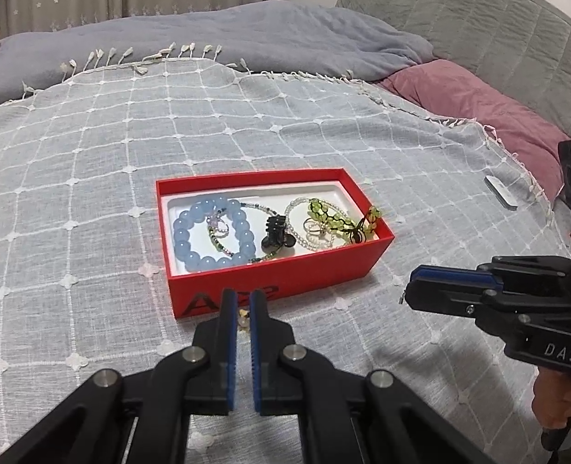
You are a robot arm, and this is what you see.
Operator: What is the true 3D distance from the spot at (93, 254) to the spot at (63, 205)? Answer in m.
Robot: 0.084 m.
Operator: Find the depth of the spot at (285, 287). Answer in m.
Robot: 0.213 m.
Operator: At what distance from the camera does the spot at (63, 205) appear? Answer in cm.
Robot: 22.9 cm.
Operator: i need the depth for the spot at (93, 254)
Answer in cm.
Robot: 20.5 cm.
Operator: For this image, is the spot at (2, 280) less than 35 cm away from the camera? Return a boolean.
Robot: True
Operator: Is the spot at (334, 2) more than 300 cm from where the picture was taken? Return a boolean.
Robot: False
